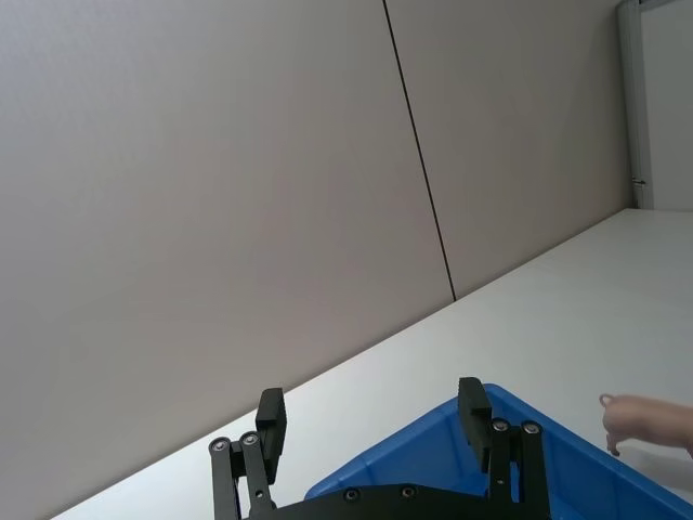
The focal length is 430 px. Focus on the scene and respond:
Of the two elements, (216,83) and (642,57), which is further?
(642,57)

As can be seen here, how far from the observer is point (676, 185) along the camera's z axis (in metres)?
0.680

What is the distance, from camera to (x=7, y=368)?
398mm

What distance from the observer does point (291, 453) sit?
0.435 m

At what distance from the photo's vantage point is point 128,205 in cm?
42.6

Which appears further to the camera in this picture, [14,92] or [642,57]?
[642,57]

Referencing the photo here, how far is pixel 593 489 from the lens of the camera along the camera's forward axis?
10.50 inches

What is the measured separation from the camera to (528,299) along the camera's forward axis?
1.946 feet

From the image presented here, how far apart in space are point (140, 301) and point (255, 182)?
176mm

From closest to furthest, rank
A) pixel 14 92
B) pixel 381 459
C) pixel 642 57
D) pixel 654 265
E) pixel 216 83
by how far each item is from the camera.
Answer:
pixel 381 459 < pixel 14 92 < pixel 216 83 < pixel 654 265 < pixel 642 57

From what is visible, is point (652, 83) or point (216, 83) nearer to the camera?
point (216, 83)

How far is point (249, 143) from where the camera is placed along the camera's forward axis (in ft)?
1.569

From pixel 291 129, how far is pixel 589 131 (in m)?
0.507

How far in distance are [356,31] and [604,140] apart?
473mm

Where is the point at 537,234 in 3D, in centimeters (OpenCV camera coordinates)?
(31.2, -3.1, 70.1)

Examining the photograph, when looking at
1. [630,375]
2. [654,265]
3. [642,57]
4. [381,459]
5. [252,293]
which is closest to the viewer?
[381,459]

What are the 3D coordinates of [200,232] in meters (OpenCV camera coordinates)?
(-0.160, -0.023, 0.461)

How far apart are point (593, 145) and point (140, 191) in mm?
690

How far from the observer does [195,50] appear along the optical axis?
0.444 metres

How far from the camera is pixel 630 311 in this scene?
50.8cm

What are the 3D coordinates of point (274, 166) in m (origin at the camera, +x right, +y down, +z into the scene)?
(-0.085, -0.101, 0.493)

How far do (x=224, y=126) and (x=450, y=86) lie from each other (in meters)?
0.313

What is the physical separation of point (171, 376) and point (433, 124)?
1.496 ft
